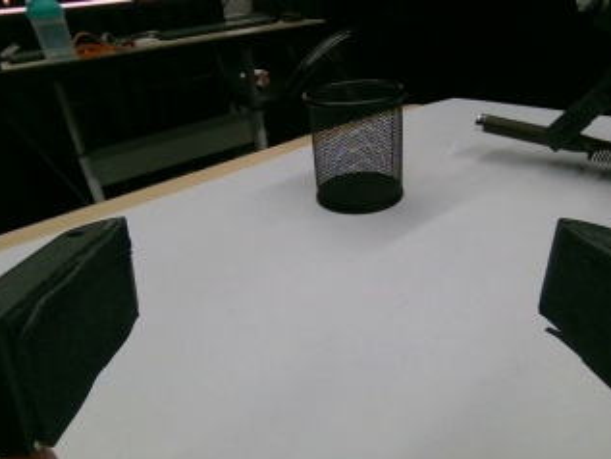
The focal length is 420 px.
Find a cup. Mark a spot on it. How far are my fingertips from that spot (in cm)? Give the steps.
Where the fingertips would meet: pixel (345, 239), depth: about 11.2 cm
Cup: pixel (355, 107), depth: about 32.9 cm
Forward = object depth - fingertip depth = 32.9 - 11.2 = 21.7 cm
Right of the fingertips: about 2.7 cm
Down from the fingertips: about -10.0 cm
Straight-line distance = sqrt(forward^2 + right^2 + down^2) = sqrt(21.7^2 + 2.7^2 + (-10.0)^2) = 24.0 cm
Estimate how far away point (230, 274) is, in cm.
31.2
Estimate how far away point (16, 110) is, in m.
1.536
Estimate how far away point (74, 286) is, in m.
0.071
